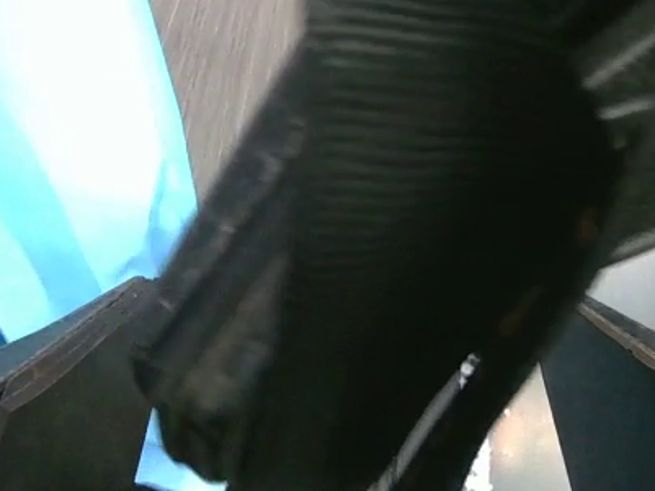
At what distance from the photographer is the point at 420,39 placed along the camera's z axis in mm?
46

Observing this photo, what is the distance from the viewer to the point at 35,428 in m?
0.09

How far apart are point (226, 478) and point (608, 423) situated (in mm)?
75

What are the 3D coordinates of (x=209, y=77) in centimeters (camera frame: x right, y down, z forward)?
(-8.9, -12.8, 48.6)

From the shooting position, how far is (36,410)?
0.09 metres

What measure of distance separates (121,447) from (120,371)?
0.57 inches

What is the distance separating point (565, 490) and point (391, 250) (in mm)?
456

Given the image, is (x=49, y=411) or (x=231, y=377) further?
(x=49, y=411)

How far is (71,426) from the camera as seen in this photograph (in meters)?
0.10

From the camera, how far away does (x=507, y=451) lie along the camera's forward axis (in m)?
0.44

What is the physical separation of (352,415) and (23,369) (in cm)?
5.8

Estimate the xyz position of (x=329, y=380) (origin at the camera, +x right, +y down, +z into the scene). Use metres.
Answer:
(0.000, 0.011, 0.054)

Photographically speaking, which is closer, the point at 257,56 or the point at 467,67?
the point at 467,67

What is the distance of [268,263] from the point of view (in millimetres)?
49

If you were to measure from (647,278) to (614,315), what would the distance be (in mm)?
501

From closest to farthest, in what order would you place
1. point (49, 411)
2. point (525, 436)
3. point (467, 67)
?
point (467, 67) < point (49, 411) < point (525, 436)

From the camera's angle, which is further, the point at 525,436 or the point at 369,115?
the point at 525,436

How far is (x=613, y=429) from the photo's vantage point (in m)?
0.10

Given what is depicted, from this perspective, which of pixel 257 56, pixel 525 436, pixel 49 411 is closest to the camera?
pixel 49 411

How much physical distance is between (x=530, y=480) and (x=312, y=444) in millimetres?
428

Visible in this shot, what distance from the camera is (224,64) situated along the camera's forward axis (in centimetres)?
49.7

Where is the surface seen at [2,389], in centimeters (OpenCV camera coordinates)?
(-4.2, 1.9, 8.7)

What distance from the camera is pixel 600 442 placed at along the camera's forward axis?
10.9 centimetres
